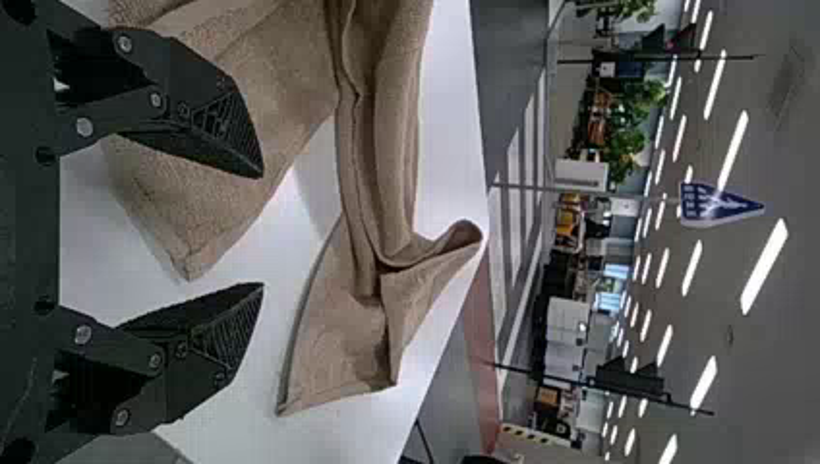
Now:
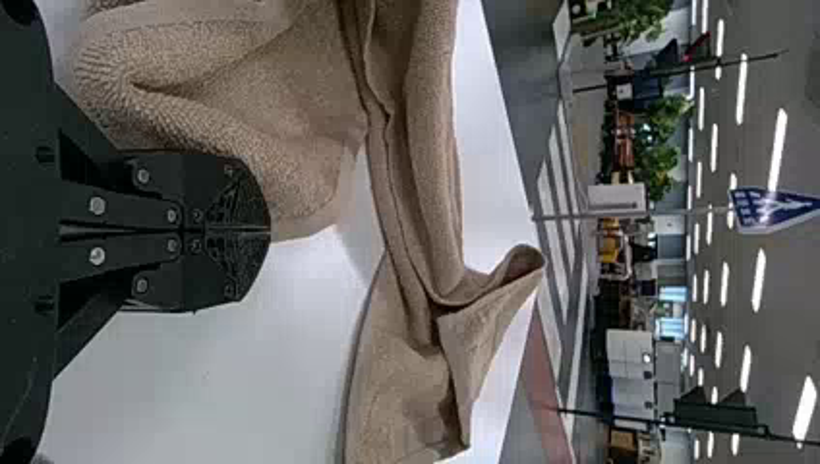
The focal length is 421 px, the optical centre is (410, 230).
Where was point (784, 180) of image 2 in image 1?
[731, 180]
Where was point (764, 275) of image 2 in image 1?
[697, 265]
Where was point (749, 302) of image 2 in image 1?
[680, 287]
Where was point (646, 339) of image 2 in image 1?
[584, 309]
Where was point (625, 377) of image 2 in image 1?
[559, 342]
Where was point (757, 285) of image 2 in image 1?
[689, 272]
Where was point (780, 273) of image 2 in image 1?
[711, 264]
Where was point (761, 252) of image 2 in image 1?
[698, 243]
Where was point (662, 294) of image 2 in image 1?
[606, 270]
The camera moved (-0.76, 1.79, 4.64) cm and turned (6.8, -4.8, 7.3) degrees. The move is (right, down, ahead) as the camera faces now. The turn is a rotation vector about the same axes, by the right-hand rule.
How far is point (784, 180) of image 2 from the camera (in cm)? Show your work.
In image 1: (731, 180)
Lens distortion: small
Corrected for the turn = (731, 180) rotated by (-6.8, 4.8, -7.3) degrees = (779, 183)
Disparity in x = 779 - 784 = -5 px, too small to triangulate
Estimated depth ≈ 544.1 cm
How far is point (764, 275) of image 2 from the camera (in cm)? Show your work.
In image 1: (697, 265)
Lens distortion: small
Corrected for the turn = (697, 265) rotated by (-6.8, 4.8, -7.3) degrees = (762, 278)
Disparity in y = 278 - 275 = 3 px, too small to triangulate
Estimated depth ≈ 642.0 cm
